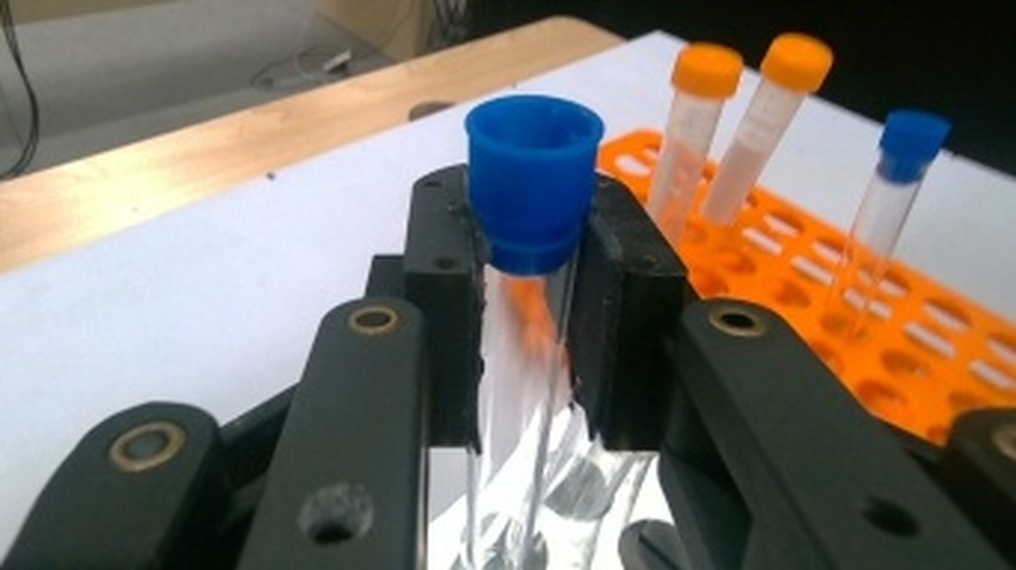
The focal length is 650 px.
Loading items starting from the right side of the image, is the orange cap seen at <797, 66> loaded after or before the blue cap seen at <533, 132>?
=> before
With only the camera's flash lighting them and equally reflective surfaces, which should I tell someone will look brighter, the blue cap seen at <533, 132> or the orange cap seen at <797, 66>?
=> the blue cap
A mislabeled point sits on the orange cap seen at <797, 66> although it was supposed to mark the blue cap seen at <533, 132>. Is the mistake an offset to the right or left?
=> right
